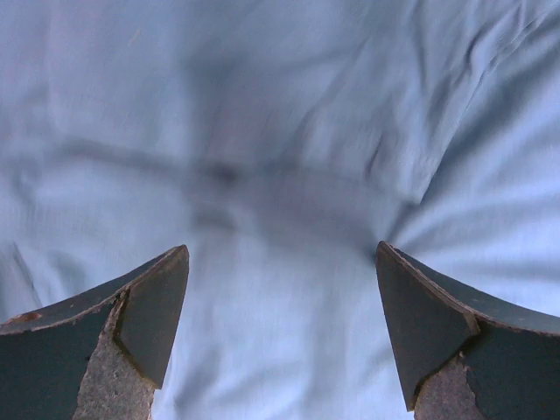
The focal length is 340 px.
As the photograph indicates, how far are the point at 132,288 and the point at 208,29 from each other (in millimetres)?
104

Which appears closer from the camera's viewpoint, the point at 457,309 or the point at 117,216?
the point at 457,309

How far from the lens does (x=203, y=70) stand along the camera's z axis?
143 millimetres

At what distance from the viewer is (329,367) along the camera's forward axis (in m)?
0.189

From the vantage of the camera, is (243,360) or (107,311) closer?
(107,311)

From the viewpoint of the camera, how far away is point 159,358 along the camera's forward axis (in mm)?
115

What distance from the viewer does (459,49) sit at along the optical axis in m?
0.133

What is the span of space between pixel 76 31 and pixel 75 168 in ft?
0.194

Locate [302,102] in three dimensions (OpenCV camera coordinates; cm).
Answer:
(0.7, -4.6, 14.4)

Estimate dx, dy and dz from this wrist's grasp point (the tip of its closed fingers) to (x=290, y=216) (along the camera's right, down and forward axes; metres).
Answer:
(0.004, -0.016, 0.012)

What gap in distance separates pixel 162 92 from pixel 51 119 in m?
0.055

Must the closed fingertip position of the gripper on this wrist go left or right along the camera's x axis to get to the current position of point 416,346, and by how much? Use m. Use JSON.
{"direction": "right", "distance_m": 0.042}

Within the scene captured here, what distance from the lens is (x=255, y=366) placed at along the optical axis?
193 millimetres

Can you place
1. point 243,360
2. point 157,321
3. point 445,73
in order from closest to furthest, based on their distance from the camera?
point 157,321 → point 445,73 → point 243,360

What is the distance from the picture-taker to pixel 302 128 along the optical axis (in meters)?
0.148

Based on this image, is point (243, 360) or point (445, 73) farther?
point (243, 360)

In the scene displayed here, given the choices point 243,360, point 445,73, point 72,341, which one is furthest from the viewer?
point 243,360

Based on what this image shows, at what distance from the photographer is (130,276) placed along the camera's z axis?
0.107 metres

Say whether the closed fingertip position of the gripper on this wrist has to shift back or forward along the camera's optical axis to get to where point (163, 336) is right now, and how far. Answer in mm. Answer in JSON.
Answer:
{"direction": "back", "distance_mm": 32}

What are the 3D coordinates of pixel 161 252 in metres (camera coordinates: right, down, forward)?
(-0.062, 0.021, 0.173)

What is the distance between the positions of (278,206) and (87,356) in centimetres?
10.1

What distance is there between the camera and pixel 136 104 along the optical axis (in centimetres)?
14.9

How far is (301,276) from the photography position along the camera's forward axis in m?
0.172

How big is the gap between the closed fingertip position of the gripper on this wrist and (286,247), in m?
0.018

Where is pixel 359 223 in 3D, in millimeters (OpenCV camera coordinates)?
(35, 6, 160)

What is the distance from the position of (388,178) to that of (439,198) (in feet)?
0.081

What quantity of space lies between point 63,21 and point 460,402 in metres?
0.191
